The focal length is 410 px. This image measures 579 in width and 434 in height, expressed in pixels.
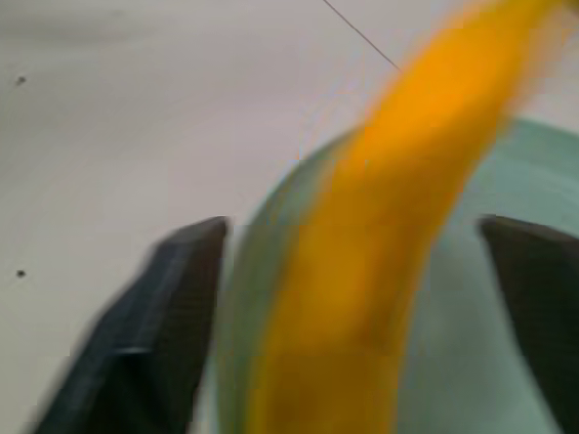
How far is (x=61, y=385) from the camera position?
58 mm

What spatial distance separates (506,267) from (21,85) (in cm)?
21.1

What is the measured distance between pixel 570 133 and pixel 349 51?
0.12 meters

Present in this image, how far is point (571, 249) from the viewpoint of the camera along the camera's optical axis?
0.07 metres

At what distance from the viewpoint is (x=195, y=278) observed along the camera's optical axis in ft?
0.25

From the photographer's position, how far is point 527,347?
8.2cm

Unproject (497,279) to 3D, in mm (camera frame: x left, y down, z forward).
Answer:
(-49, 15, 95)

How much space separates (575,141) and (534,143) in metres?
0.01

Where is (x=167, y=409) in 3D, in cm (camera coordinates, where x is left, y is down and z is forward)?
(2.0, 3.1, 6.6)

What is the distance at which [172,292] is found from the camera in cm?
6.7

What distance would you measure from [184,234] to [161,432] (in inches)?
1.39

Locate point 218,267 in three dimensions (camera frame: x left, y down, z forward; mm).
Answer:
(16, 11, 92)

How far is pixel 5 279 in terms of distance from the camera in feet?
0.43

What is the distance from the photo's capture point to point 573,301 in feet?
0.23

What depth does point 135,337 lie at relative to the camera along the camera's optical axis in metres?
0.06

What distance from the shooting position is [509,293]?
9.0cm

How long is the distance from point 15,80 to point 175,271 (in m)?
0.18
